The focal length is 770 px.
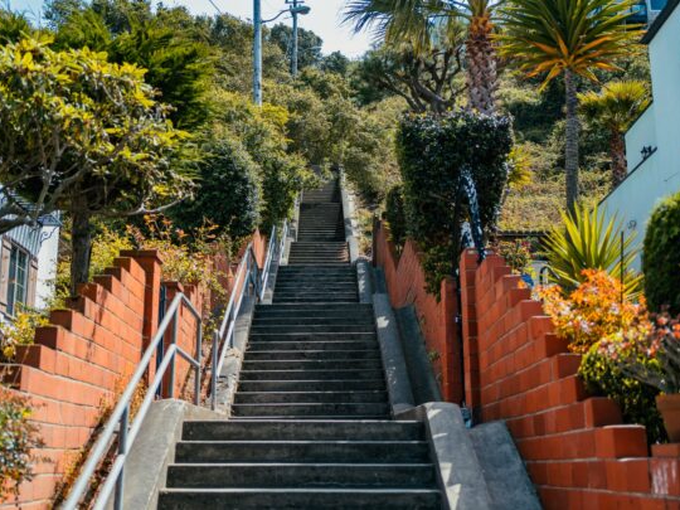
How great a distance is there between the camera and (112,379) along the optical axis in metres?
5.91

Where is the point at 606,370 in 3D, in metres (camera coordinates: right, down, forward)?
(1.45, 0.63, 4.25)

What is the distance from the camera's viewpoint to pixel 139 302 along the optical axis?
6715 millimetres

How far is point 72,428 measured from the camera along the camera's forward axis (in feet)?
16.1

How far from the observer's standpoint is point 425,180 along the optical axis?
987 cm

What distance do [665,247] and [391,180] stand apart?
24.9 metres

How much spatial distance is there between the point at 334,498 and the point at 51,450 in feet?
6.41

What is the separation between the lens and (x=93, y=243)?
11046 mm

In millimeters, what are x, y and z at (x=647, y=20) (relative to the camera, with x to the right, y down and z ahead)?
(9286, -7071, 23629)

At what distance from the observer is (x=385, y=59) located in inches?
1216

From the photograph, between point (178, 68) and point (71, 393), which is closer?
point (71, 393)

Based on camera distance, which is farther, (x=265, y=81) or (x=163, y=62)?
(x=265, y=81)

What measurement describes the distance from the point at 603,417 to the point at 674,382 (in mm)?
706

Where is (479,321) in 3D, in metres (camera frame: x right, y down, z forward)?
(1.24, 0.60, 6.95)

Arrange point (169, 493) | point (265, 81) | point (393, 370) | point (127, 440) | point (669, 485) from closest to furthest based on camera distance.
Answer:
point (669, 485) < point (127, 440) < point (169, 493) < point (393, 370) < point (265, 81)

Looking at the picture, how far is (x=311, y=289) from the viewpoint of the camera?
15.2m

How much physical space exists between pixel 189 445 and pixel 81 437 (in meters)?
1.19

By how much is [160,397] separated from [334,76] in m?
29.5

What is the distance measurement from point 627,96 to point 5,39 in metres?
13.9

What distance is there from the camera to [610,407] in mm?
4123

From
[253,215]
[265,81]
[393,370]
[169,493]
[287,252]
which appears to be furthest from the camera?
[265,81]

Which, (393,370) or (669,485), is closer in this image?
(669,485)

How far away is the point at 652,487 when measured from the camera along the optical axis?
3.44 metres
